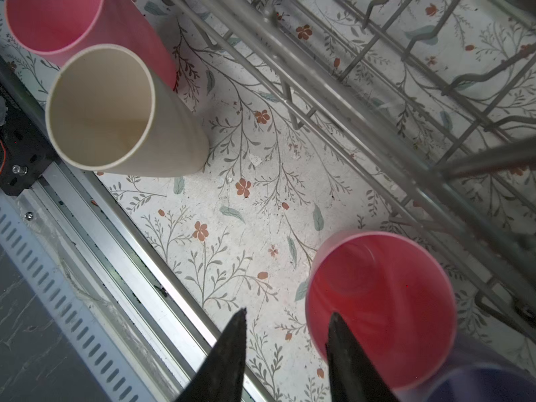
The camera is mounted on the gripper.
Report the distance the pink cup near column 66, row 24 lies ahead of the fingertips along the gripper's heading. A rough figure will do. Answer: 17 cm.
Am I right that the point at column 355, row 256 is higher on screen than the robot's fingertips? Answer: Yes.
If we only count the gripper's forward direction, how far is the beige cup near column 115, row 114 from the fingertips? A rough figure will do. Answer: 14 cm.
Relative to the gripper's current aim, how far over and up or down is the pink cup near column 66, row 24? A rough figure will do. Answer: 19 cm to the left, 13 cm up.
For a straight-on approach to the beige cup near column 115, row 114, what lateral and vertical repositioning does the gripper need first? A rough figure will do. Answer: 15 cm to the left, 6 cm up.
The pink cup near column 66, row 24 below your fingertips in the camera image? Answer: No.
